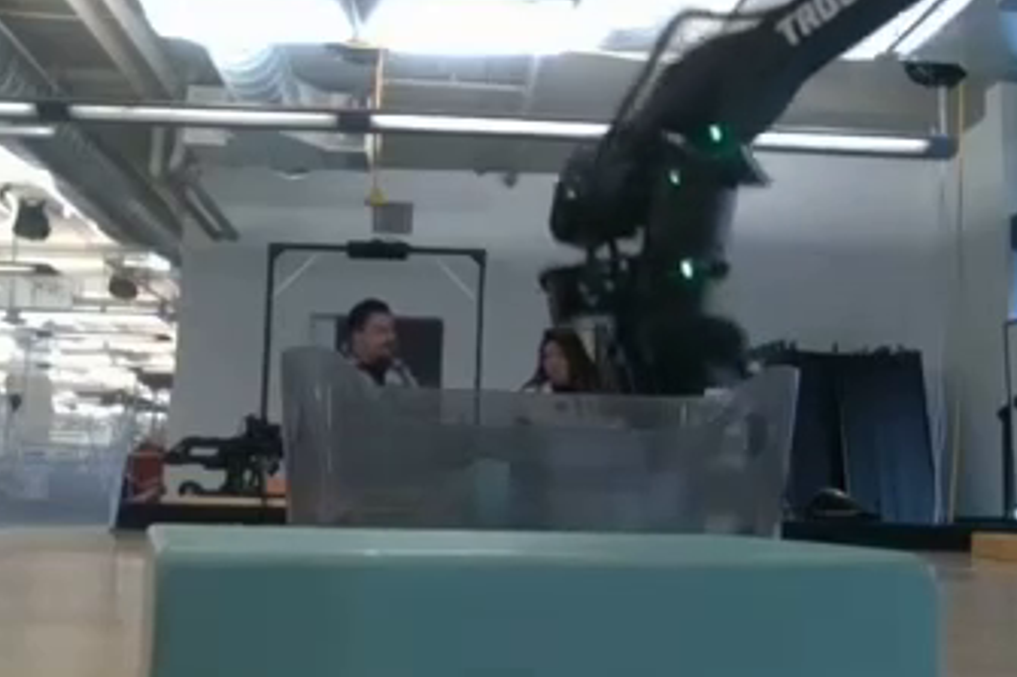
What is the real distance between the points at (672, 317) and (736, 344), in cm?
4.2
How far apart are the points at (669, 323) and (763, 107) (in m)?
0.18
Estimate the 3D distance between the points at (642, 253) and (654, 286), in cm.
2.4
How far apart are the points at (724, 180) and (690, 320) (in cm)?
12.6
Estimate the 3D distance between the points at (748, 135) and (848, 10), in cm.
10.4
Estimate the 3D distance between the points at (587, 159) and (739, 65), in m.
0.14
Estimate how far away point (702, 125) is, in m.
0.65
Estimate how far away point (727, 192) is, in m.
0.66
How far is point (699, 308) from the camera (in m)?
0.66
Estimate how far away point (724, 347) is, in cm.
58.9
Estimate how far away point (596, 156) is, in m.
0.73
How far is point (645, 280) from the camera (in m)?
0.65
